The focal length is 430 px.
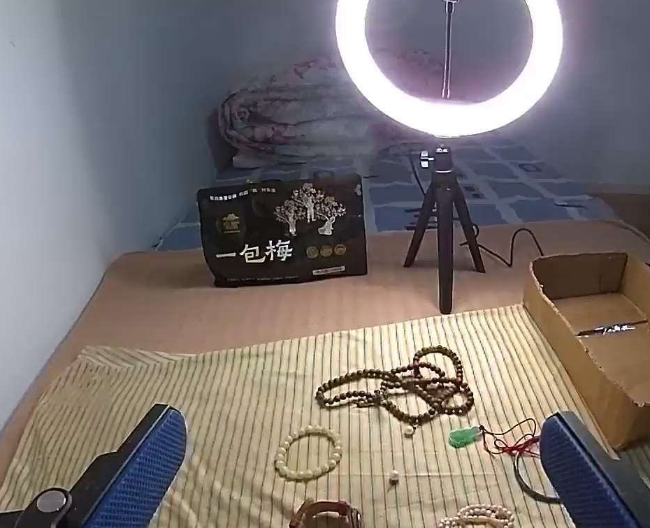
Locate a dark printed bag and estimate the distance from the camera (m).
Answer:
[283, 240], 0.609 m

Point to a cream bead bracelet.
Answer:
(307, 455)

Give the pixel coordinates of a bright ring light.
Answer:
(449, 31)

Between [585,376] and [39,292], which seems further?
[39,292]

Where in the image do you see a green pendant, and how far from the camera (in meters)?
[463,437], 0.343 meters

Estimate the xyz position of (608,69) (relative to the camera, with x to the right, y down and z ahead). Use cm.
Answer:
(125.8, -91.4, 150.2)

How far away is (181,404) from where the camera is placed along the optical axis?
0.421m

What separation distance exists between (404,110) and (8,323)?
558 mm

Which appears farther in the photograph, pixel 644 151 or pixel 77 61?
pixel 644 151

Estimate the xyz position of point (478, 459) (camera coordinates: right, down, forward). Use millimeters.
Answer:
(128, 165, 321)

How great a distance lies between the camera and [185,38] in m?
1.023

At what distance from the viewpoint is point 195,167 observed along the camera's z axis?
1127mm

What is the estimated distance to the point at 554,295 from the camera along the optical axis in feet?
1.644

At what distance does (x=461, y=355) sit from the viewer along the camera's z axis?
17.50 inches

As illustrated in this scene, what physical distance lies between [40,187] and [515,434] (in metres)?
0.666

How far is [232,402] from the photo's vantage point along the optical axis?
421mm

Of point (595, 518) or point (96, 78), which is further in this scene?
point (96, 78)

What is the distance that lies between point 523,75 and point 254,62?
1.266 metres

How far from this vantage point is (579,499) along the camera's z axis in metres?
0.073

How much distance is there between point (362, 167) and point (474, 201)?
0.390 meters

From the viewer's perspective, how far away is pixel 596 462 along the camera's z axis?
0.071 m
